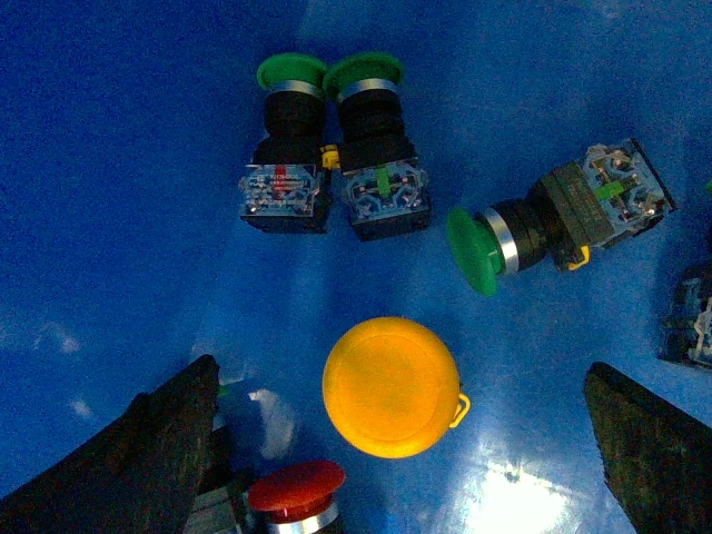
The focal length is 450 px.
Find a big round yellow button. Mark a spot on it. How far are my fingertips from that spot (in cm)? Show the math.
Where the fingertips would meet: pixel (394, 364), depth ~ 10.2 cm
Big round yellow button: pixel (392, 378), depth ~ 12.2 cm
Forward = object depth - fingertip depth = 12.2 - 10.2 = 2.0 cm
Right of the fingertips ~ 0.1 cm
Down from the fingertips ~ 0.8 cm
Distance = sqrt(forward**2 + right**2 + down**2) = sqrt(2.0**2 + 0.1**2 + 0.8**2) = 2.2 cm
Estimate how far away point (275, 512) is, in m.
0.164
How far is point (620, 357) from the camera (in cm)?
18.1
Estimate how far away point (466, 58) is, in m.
0.218
